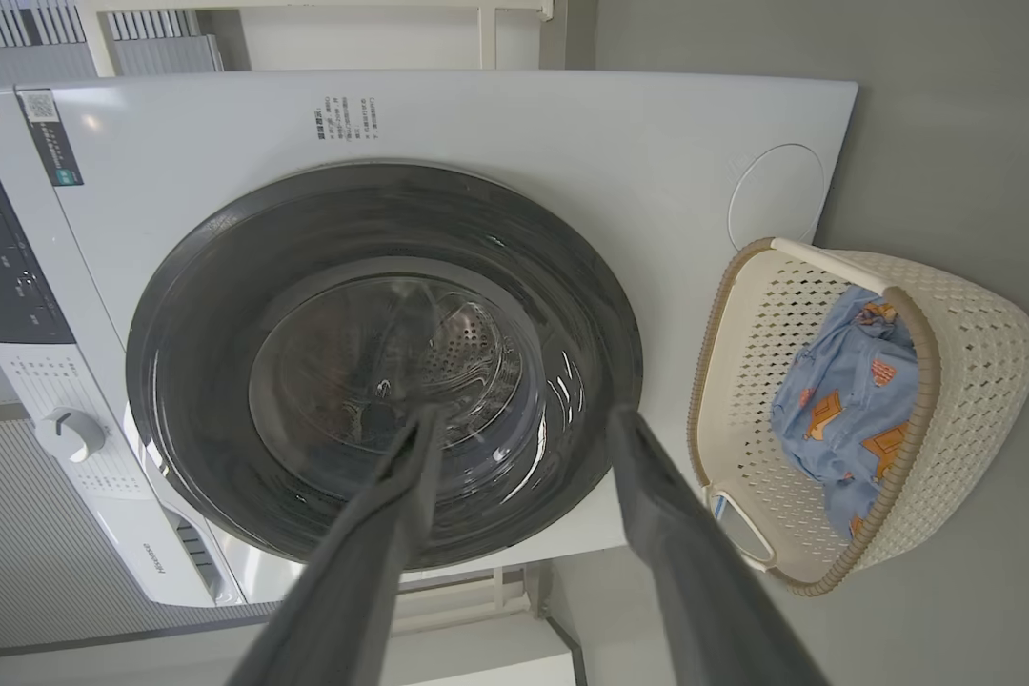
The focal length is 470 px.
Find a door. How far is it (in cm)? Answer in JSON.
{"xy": [217, 287], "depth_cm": 33.8}
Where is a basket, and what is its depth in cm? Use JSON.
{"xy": [979, 334], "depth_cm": 28.2}
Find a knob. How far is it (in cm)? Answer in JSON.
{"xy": [70, 433], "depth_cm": 40.8}
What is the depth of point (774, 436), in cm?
51.6
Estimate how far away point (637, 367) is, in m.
0.450
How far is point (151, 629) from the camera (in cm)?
176.9
